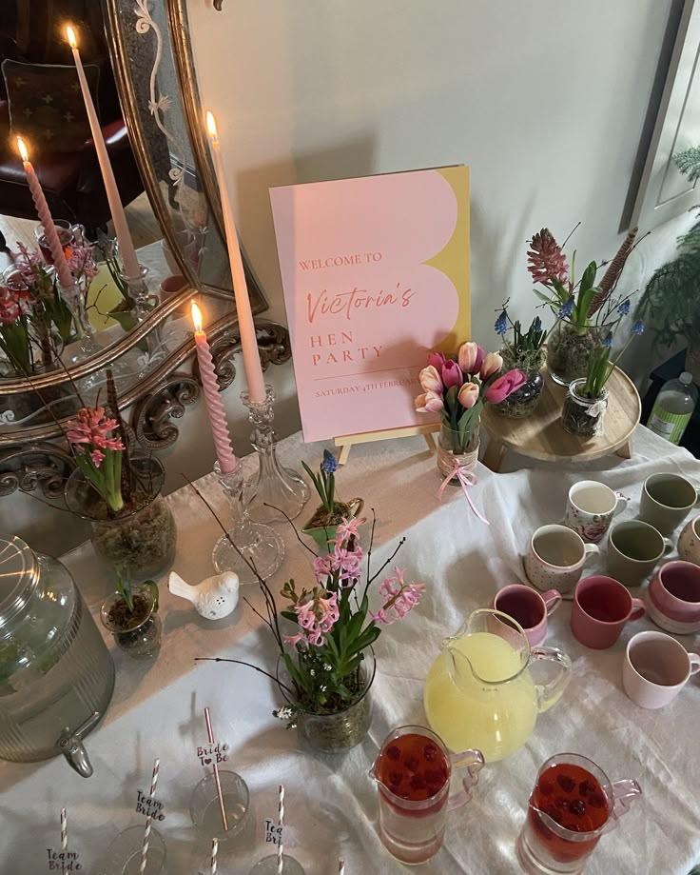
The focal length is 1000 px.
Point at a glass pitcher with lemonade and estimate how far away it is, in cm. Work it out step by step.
Pixel: (490, 686)
Edges: (450, 749), (524, 633)
Size in pixels = √((524 - 450)² + (749 - 633)²) = 138 px
Real size ≈ 14.4 cm
Distance from the camera = focal length × real size / size in pixels = 1000 × 14.4 / 138 = 104.3 cm
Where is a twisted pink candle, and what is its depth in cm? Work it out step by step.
Pixel: (213, 399)
Edges: (194, 304), (228, 473)
Size in pixels = √((228 - 194)² + (473 - 304)²) = 172 px
Real size ≈ 17.5 cm
Distance from the camera = focal length × real size / size in pixels = 1000 × 17.5 / 172 = 101.7 cm
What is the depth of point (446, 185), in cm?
111.6
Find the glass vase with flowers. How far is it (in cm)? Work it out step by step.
Pixel: (332, 638)
Edges: (313, 746), (355, 518)
Size in pixels = √((355 - 313)² + (746 - 518)²) = 232 px
Real size ≈ 23.9 cm
Distance from the camera = focal length × real size / size in pixels = 1000 × 23.9 / 232 = 103.0 cm
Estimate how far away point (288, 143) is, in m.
1.12
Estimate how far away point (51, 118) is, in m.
0.99
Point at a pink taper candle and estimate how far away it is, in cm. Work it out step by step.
Pixel: (238, 280)
Edges: (209, 114), (261, 403)
Size in pixels = √((261 - 209)² + (403 - 114)²) = 294 px
Real size ≈ 30.0 cm
Distance from the camera = focal length × real size / size in pixels = 1000 × 30.0 / 294 = 102.0 cm
